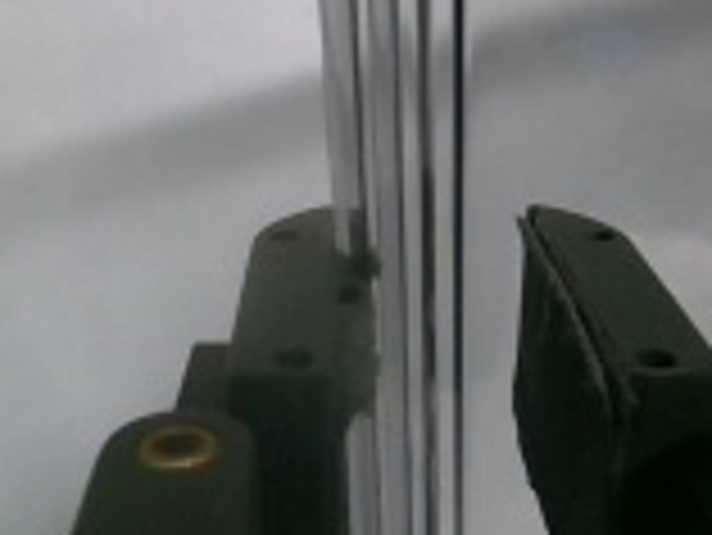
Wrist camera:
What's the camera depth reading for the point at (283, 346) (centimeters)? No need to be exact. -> 8
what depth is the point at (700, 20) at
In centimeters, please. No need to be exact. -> 22
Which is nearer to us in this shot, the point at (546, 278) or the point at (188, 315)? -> point at (546, 278)
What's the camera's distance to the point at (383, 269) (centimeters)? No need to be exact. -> 9
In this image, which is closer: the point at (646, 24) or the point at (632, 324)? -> point at (632, 324)
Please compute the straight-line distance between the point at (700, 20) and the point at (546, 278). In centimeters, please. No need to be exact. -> 15
